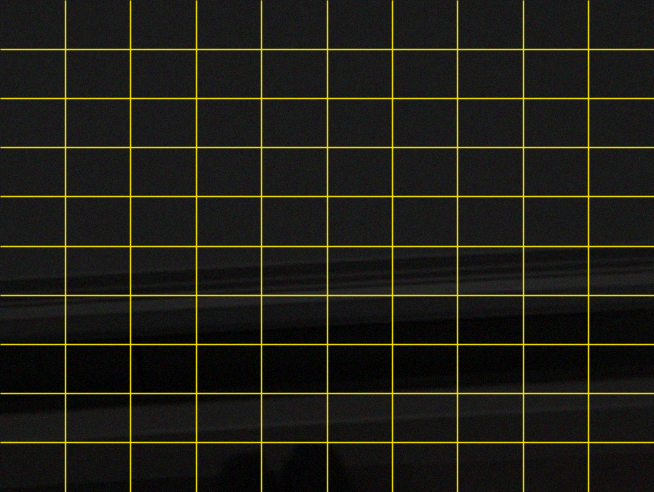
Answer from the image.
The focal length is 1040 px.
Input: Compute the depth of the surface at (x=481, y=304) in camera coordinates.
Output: Estimated at 30.9 cm.
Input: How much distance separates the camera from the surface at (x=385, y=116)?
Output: It's about 27.9 cm away.
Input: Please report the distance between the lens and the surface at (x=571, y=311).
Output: Roughly 31.4 cm.
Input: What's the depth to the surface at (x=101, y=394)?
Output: I'd say 33.1 cm.
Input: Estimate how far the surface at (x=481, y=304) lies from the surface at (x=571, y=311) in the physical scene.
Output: Just about 2.8 cm.
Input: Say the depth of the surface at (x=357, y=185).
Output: Approximately 28.9 cm.
